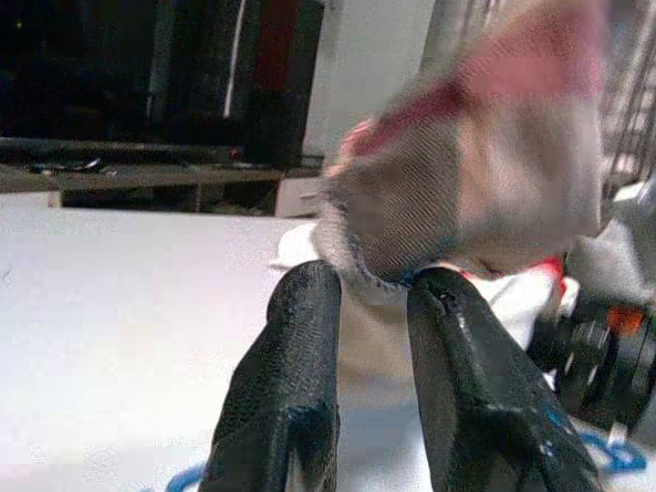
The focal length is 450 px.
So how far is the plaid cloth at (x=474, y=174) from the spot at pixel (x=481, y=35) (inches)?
Roughly 1 in.
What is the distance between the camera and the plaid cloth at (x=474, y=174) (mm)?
87 mm or so.
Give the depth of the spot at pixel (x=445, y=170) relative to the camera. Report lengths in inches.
About 3 in.
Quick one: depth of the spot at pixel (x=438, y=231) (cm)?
9 cm from the camera.
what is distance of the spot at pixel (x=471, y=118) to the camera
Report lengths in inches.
I'd say 3 in.
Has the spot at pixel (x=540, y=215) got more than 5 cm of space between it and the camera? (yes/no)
Yes
